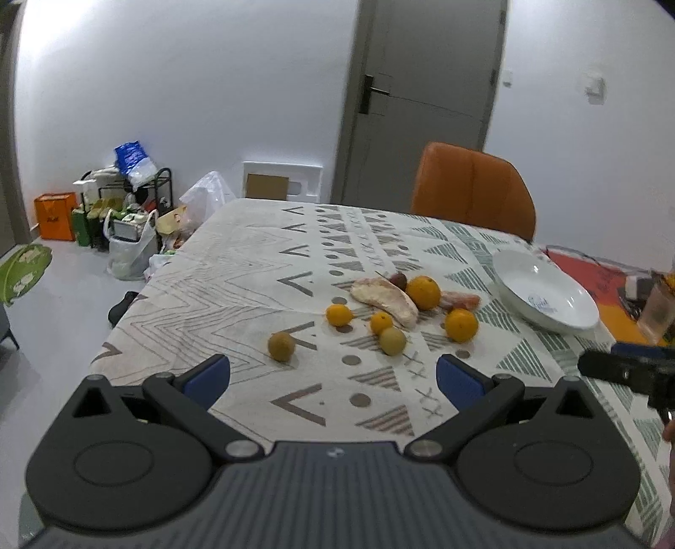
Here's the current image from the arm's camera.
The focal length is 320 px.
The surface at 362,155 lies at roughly 1.713 meters from the camera.
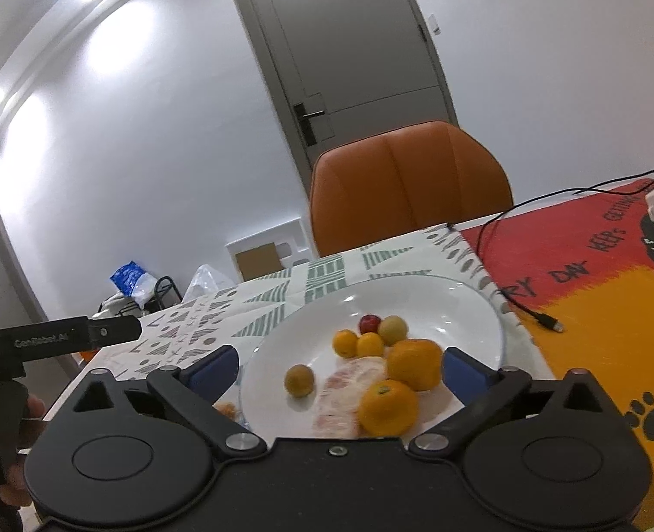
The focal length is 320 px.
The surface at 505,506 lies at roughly 0.034 meters from the camera.
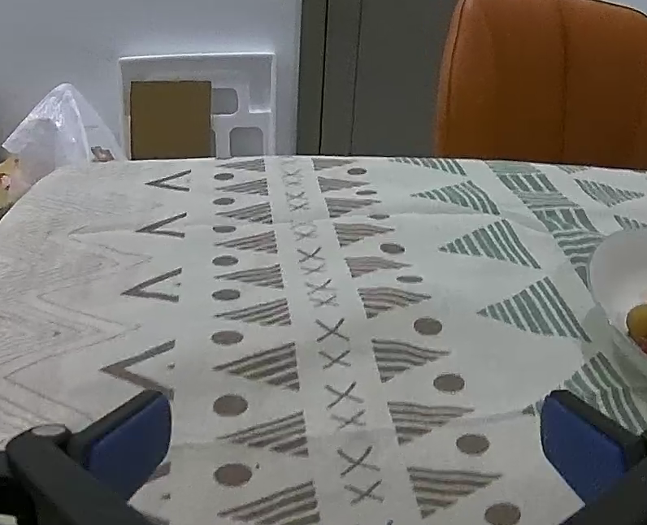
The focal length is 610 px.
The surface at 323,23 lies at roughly 1.657 meters from the camera.
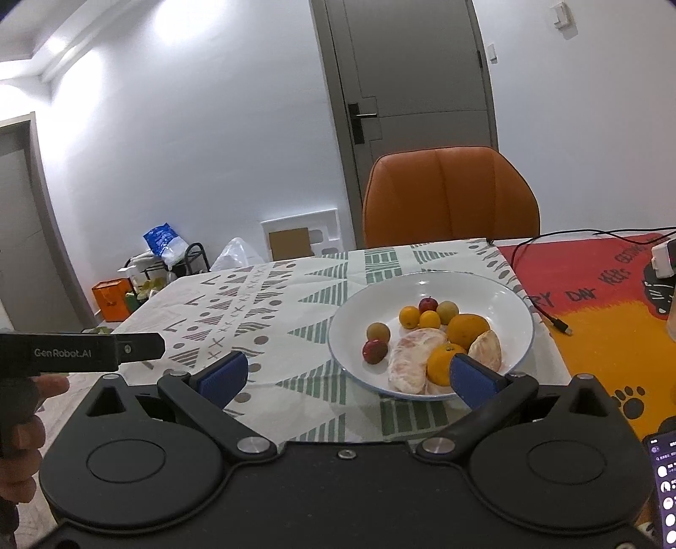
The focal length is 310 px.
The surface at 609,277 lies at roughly 0.363 meters from the camera.
